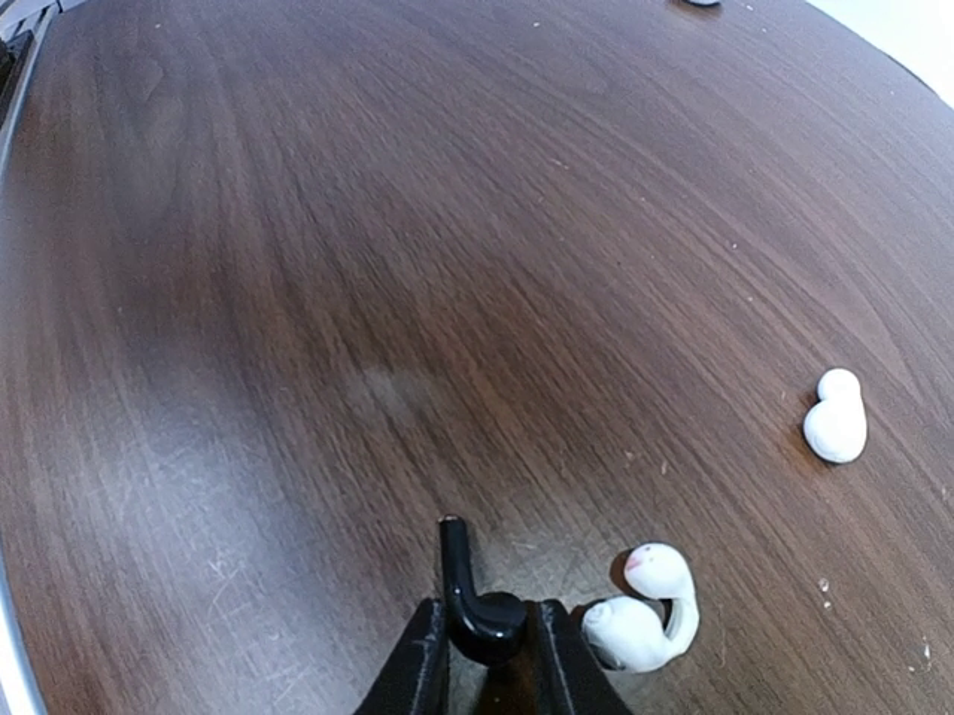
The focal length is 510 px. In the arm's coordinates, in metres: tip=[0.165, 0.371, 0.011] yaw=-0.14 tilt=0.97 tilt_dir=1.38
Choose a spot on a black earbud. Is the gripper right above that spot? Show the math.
Black earbud: at (480, 608)
Where the gripper would land: (492, 625)
Offset right in the picture ≈ -0.002 m
Offset up in the picture ≈ 0.003 m
Picture right, in the arm's axes = (cos(yaw), sin(yaw)) = (cos(-0.14), sin(-0.14)) = (0.990, -0.140)
Picture up, in the arm's axes = (-sin(yaw), cos(yaw)) = (0.140, 0.990)
Move = offset right · picture right + offset up · picture up = -0.002 · (0.990, -0.140) + 0.003 · (0.140, 0.990) = (-0.002, 0.003) m
New position = tip + move = (0.165, 0.371) + (-0.002, 0.003) = (0.163, 0.374) m
Length of the move = √((-0.002)² + 0.003²) = 0.004 m
Lined up (within 0.02 m)? 0.004 < 0.02, so yes
